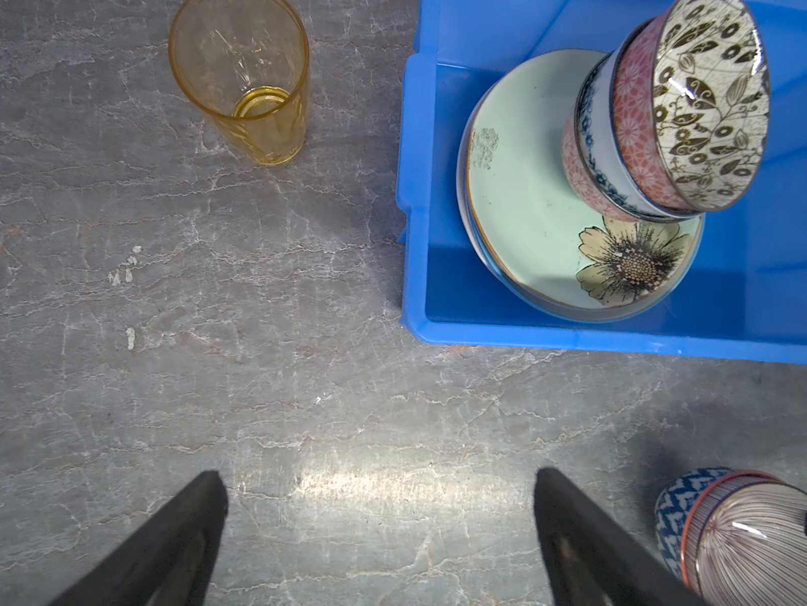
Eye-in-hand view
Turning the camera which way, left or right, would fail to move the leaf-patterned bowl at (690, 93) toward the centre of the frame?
left
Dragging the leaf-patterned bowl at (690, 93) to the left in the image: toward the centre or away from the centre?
toward the centre
